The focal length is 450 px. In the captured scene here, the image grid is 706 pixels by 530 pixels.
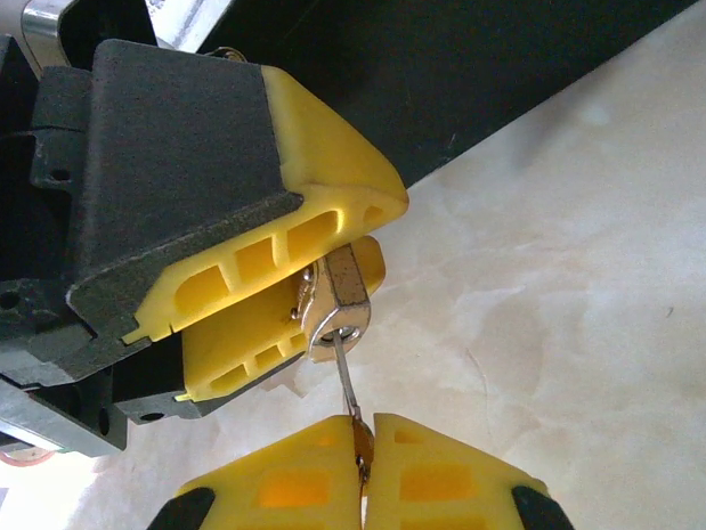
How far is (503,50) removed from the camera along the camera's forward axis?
12.2 cm

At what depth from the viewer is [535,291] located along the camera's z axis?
117 millimetres

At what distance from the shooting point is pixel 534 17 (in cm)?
11.4

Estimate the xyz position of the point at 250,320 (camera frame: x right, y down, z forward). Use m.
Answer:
(-0.026, 0.014, 0.113)

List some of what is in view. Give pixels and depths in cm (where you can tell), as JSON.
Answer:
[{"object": "small brass padlock", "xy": [337, 298], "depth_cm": 9.1}, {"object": "thin grey key", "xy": [348, 384]}]

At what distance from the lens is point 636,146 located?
110mm

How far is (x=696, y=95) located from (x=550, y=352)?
6.9 centimetres

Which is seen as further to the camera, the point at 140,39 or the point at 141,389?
the point at 140,39

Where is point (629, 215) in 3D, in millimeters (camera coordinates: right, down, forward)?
(65, -12, 106)

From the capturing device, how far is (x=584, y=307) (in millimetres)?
105

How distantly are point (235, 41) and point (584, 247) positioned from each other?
0.10 meters

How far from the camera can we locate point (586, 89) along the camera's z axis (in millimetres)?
127

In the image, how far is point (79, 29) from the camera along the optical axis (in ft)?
0.40

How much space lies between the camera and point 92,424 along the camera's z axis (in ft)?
0.31

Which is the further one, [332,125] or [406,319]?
[406,319]

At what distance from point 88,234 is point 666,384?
0.351ft

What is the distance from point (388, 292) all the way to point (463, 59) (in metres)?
0.08

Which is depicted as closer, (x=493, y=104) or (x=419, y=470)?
(x=419, y=470)
